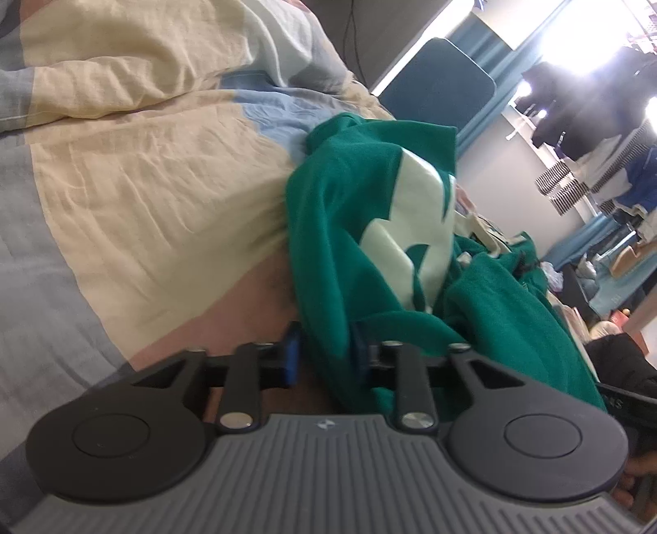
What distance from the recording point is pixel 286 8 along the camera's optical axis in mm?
332

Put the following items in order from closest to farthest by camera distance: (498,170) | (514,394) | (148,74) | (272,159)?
(514,394), (148,74), (272,159), (498,170)

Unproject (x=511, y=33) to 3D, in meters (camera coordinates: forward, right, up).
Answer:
(1.363, 1.247, 1.532)

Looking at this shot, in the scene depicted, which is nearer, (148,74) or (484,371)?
(484,371)

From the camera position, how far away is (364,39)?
1.104m

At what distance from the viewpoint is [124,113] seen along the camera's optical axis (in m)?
0.214

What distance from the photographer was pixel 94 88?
17.0 centimetres

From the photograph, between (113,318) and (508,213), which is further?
(508,213)

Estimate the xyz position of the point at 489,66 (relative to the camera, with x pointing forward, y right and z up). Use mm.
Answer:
(1586, 1120, 1331)

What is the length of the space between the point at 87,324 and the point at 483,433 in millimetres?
170

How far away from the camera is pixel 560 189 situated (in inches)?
58.78

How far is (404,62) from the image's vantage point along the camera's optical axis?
1132mm

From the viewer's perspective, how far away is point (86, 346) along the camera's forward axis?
0.113 m

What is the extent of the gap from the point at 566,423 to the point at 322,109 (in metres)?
0.537

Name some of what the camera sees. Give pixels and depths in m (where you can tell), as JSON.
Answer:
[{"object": "bed", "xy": [144, 197], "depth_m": 0.190}, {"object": "green hoodie", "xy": [341, 230]}]

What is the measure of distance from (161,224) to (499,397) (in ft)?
0.687

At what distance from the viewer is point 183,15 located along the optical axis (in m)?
0.222

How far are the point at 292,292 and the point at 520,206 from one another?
2486 millimetres
